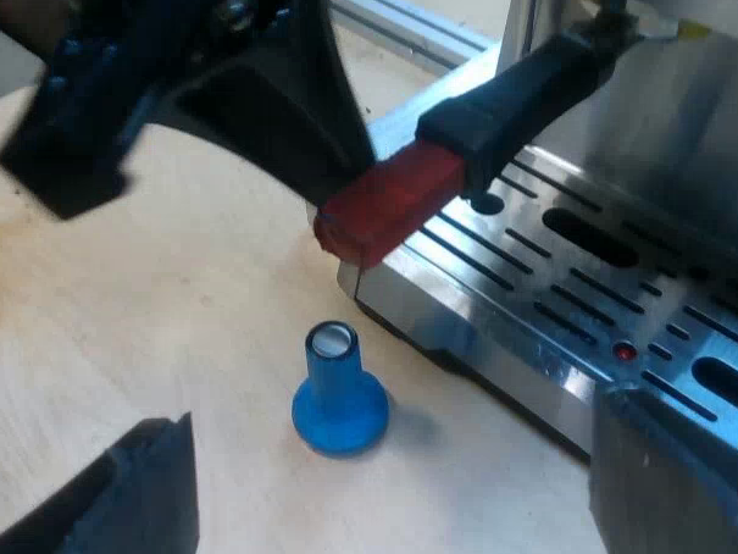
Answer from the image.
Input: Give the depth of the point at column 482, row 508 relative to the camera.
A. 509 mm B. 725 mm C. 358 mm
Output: C. 358 mm
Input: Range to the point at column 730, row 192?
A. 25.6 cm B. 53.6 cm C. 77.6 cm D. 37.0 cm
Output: D. 37.0 cm
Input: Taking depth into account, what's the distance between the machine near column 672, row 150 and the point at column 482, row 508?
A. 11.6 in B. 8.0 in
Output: B. 8.0 in
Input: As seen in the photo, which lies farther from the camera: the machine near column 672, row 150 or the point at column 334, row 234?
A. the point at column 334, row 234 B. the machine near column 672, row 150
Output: B. the machine near column 672, row 150
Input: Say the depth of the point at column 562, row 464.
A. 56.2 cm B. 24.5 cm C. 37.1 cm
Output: C. 37.1 cm
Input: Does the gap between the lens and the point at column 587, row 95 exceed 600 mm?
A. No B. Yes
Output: A. No
